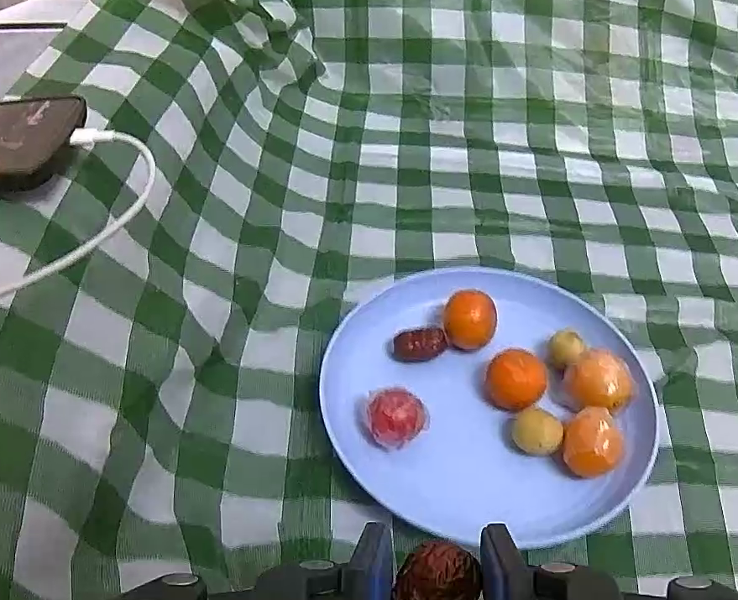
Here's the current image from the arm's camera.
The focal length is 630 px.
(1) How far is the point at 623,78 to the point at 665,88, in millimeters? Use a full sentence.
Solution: Between the point at 623,78 and the point at 665,88, the distance is 48 mm.
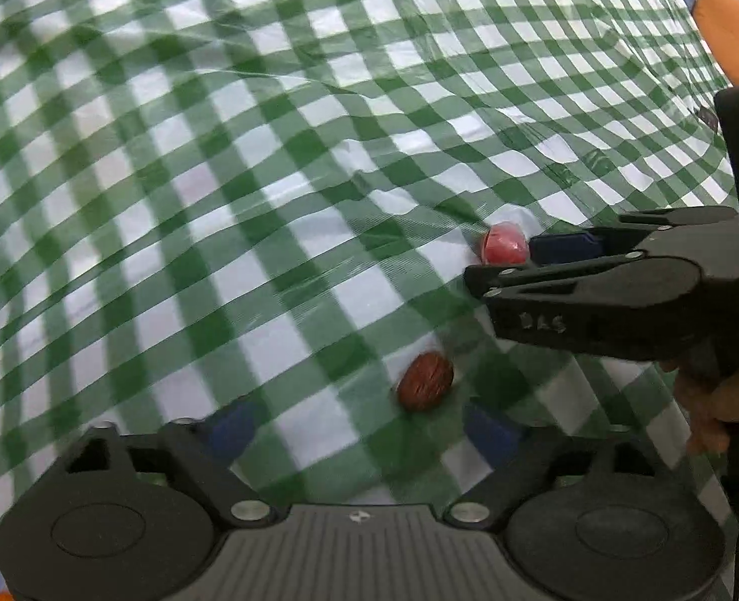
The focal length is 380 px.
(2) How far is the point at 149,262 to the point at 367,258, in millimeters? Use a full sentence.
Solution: Between the point at 149,262 and the point at 367,258, the distance is 158 mm.
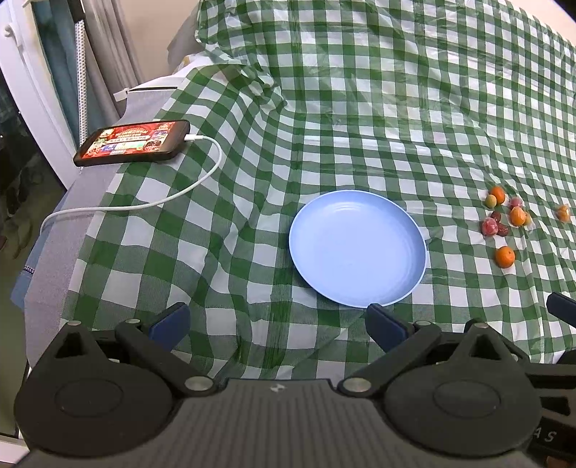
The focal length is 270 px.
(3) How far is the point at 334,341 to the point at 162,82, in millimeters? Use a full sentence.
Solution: Between the point at 334,341 and the point at 162,82, the distance is 475 mm.
